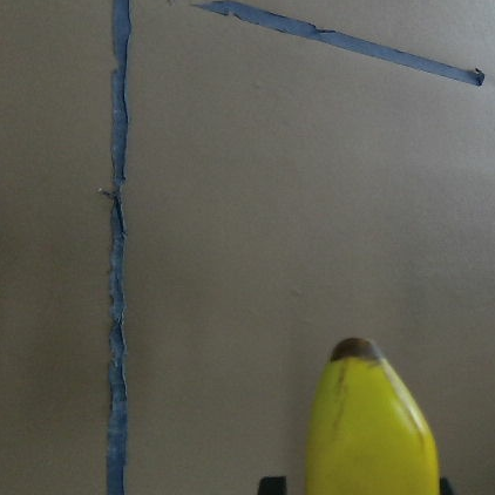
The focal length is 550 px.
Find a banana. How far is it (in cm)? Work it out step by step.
Location: (371, 442)
Endpoints: (311, 416), (422, 416)
Span in pixels = 422 - 311 = 111 px
True span ≈ 2.7 cm
Distance from the camera = focal length * true span / span in pixels = 550 * 2.7 / 111 = 13.4 cm
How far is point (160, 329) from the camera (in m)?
0.28
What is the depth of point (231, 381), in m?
0.30
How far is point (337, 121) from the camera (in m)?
0.36
